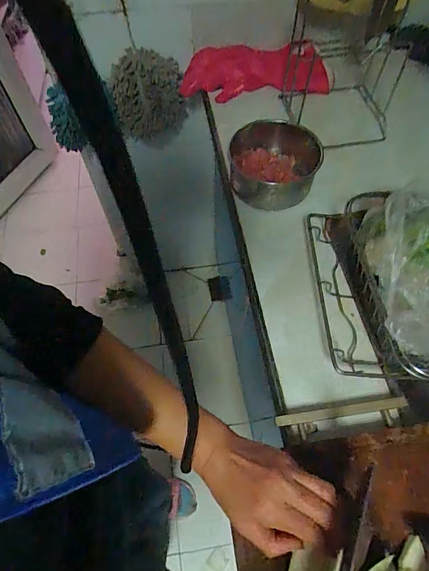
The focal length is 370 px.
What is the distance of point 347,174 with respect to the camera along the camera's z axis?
0.633 metres

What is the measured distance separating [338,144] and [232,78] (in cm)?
23.8

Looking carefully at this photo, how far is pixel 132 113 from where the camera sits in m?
0.816

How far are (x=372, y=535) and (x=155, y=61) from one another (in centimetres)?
78.5

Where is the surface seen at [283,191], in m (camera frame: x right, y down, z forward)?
(0.098, -0.135, 0.528)

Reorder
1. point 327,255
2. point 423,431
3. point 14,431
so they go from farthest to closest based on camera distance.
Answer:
point 327,255 → point 423,431 → point 14,431

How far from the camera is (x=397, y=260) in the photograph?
1.300 feet

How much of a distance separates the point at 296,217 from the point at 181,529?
2.992ft

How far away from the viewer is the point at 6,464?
0.556 feet

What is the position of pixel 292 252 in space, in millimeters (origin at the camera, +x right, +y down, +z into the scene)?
(111, -47, 531)

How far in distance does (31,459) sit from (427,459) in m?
0.376

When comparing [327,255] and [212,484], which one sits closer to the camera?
[212,484]

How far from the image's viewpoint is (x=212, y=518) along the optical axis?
39.76 inches

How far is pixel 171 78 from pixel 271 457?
0.711m

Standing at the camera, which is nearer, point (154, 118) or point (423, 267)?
point (423, 267)

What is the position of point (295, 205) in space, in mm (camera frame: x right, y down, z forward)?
(124, -124, 570)

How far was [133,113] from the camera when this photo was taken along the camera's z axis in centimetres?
81.7

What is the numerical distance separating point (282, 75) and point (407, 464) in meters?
0.667

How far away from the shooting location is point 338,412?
405 millimetres

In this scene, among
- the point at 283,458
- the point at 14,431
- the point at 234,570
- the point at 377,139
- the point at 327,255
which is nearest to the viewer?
the point at 14,431

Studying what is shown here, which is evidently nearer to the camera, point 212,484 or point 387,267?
point 212,484

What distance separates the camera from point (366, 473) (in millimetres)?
369

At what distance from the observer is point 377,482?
0.365 m
